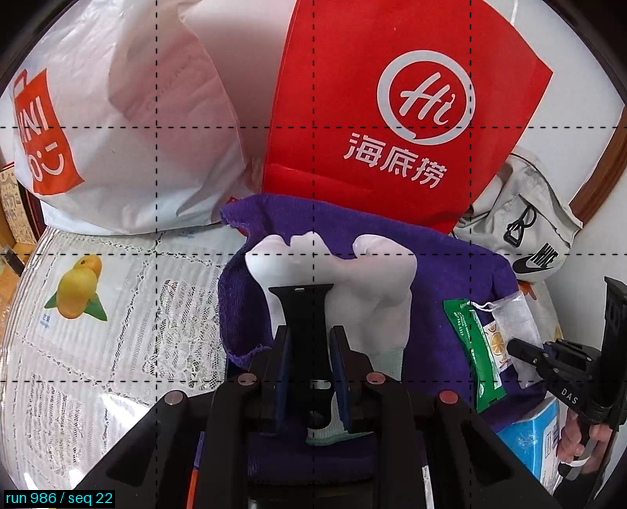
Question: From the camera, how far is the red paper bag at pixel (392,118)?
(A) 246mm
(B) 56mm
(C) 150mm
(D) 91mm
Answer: C

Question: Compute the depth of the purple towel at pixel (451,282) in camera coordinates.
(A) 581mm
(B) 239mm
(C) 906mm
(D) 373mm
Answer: B

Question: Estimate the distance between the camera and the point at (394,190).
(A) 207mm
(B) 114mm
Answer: A

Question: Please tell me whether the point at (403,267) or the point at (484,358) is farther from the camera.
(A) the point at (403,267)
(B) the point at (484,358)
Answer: B

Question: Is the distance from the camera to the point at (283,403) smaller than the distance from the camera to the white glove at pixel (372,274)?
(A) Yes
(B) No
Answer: A

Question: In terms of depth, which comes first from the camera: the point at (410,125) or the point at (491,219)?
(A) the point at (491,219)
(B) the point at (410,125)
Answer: B

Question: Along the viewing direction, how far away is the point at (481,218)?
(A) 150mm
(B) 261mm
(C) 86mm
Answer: B

